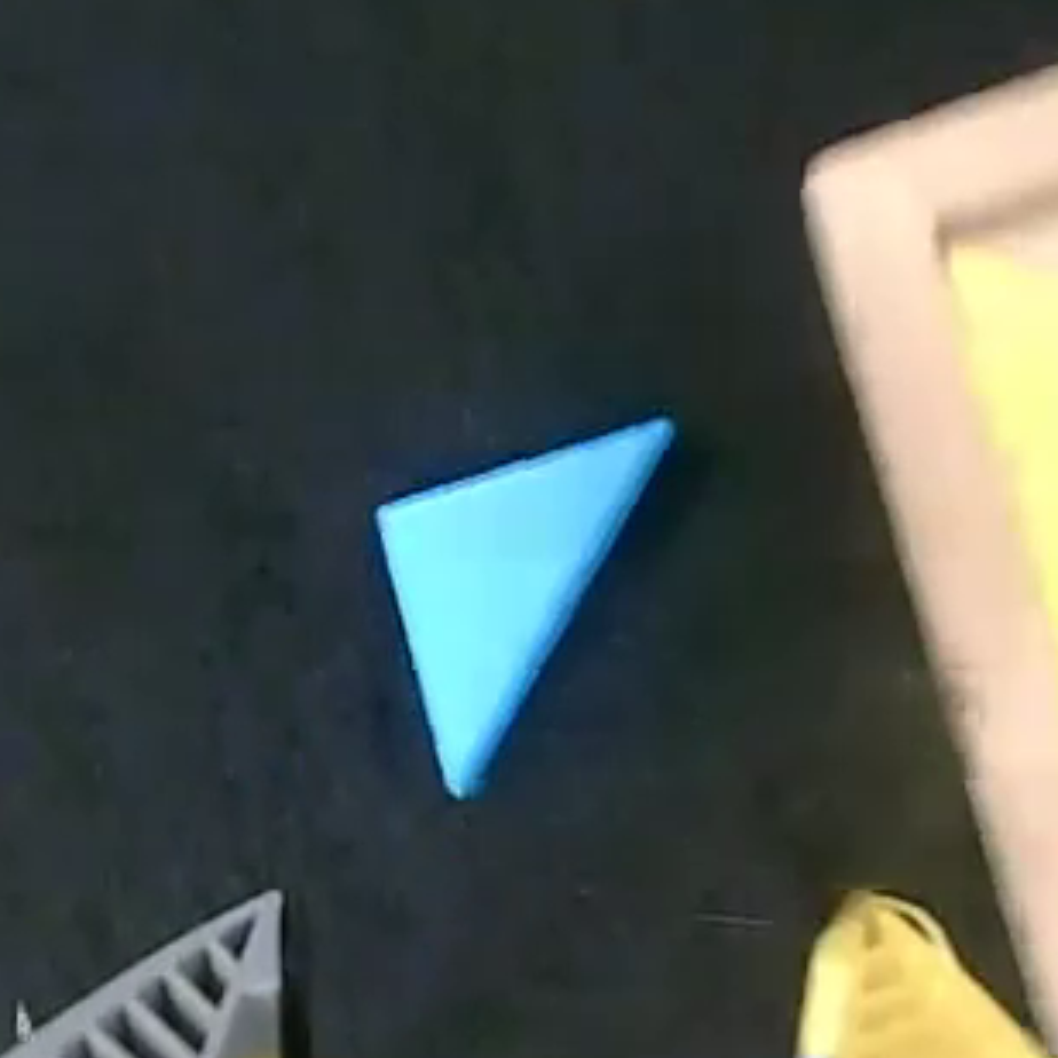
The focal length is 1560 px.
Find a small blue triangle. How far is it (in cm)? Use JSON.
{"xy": [510, 589], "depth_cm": 16.7}
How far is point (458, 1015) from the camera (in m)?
0.18
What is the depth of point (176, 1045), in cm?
10.9
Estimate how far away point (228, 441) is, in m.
0.18
